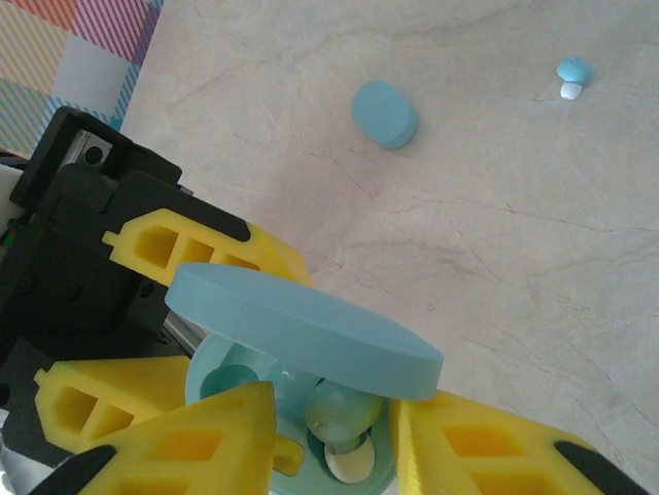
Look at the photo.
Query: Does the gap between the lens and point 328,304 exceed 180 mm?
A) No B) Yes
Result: A)
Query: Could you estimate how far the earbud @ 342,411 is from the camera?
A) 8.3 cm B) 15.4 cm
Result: A)
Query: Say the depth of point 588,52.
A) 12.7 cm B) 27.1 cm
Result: B)
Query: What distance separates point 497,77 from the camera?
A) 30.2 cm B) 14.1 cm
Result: A)
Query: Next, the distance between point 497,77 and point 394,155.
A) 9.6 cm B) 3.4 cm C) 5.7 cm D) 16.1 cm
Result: A)
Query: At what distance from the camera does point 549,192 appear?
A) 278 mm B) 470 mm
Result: A)
